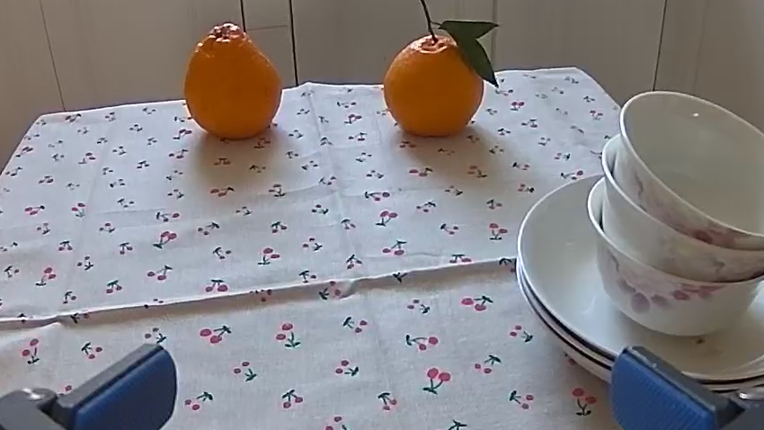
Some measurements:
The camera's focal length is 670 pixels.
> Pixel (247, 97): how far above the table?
1.7 in
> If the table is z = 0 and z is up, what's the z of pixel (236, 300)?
0.0 in
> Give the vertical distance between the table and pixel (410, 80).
2.1 in
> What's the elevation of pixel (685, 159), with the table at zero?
3.9 in
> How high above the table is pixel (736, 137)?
4.3 in
